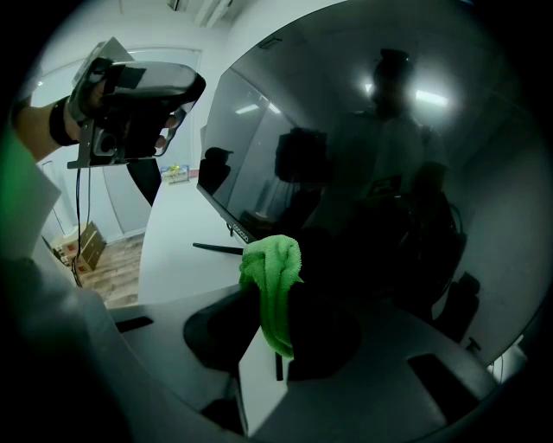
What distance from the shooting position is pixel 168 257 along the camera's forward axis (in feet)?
0.89

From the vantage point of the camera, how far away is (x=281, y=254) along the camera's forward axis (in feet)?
0.32

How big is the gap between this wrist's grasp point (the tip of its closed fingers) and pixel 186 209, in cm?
53.6

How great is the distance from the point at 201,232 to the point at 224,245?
10.3 cm

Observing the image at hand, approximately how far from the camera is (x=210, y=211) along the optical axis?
19.33 inches

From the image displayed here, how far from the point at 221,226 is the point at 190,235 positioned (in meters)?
0.10

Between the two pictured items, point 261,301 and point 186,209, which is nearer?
point 261,301

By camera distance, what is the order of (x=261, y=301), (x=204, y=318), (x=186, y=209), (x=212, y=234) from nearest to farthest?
(x=204, y=318) → (x=261, y=301) → (x=212, y=234) → (x=186, y=209)

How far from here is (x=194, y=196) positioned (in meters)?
0.61

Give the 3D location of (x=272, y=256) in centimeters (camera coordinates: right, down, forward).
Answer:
(-0.3, 2.8, 9.6)

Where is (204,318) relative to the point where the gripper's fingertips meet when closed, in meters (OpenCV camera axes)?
(-0.026, -0.007, -0.059)

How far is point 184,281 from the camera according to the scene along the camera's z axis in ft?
0.75

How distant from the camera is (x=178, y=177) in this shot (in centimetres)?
82.3

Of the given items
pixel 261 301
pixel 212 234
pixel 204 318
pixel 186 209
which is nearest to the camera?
pixel 204 318

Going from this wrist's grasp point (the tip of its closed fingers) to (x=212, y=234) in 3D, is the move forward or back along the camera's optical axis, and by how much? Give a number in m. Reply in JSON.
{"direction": "forward", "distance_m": 0.267}

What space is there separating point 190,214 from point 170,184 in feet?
1.80

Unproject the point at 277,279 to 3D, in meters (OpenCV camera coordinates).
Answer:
(0.001, 0.045, 0.092)

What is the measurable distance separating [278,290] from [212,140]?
0.34m

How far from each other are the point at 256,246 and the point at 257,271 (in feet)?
0.06

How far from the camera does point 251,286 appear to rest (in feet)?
0.30

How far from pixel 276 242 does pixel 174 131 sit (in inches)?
6.58

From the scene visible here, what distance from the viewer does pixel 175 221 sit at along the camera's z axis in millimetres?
401

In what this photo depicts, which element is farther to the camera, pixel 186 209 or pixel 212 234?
pixel 186 209

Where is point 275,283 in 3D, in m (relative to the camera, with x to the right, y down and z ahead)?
(-0.001, 0.047, 0.090)

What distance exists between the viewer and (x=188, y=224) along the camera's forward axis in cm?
40.0
